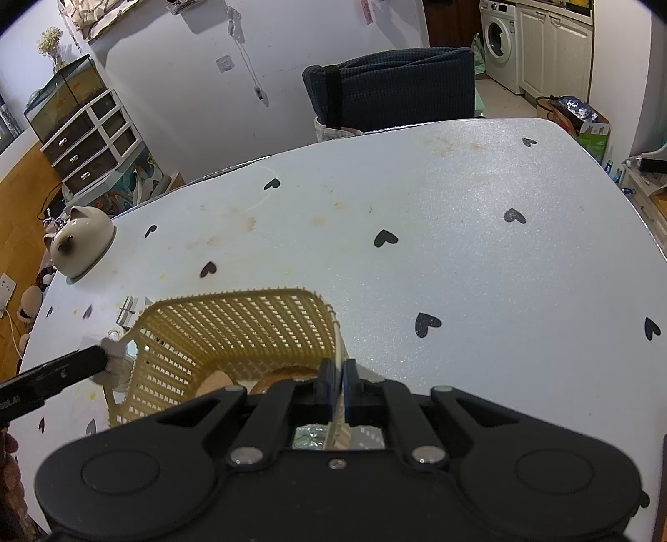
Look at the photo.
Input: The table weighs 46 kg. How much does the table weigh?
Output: 46 kg
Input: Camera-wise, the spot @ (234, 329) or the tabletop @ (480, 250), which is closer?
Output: the spot @ (234, 329)
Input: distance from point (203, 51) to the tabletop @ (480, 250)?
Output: approx. 109.5 cm
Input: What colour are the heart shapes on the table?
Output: The heart shapes are black or dark grey.
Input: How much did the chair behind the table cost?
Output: Can't tell from the photo.
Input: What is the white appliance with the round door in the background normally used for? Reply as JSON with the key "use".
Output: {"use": "washing clothes"}
